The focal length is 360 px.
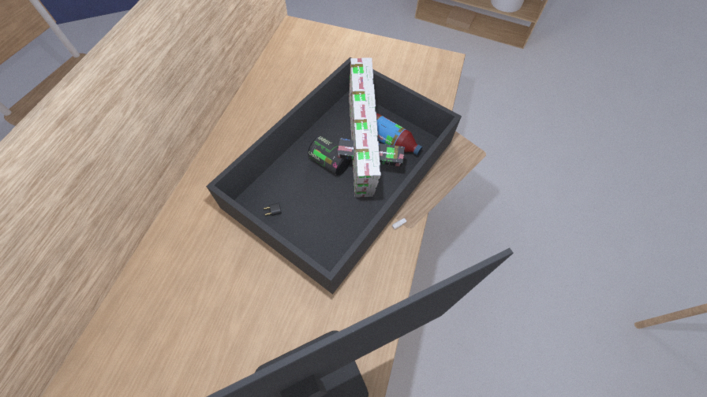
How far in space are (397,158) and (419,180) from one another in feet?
0.38

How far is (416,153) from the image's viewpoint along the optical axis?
1071 millimetres

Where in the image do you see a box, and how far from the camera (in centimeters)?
[364,128], 87.1 centimeters

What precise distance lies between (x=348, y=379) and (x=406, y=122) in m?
0.77

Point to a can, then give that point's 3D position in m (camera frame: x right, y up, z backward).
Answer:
(327,155), at (-0.072, 0.121, -1.023)

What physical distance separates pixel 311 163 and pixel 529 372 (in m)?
1.23

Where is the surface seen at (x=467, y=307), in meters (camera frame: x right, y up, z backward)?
(0.500, -0.479, -1.595)

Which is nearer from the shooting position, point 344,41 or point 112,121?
point 112,121

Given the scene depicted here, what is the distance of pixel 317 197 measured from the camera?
1036 millimetres

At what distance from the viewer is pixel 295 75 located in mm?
1275

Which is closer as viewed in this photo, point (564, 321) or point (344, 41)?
point (344, 41)

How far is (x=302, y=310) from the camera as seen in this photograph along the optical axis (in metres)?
0.89

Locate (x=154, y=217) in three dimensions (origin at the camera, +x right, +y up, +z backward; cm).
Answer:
(-54.2, -5.0, -99.0)

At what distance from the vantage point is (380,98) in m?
1.18

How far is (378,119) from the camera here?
3.574 ft

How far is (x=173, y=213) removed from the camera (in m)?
1.01

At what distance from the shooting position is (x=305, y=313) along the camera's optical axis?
2.900ft

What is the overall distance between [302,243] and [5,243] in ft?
1.90

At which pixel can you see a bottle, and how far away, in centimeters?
(396, 135), 106.6 centimeters

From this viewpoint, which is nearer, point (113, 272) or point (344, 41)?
point (113, 272)
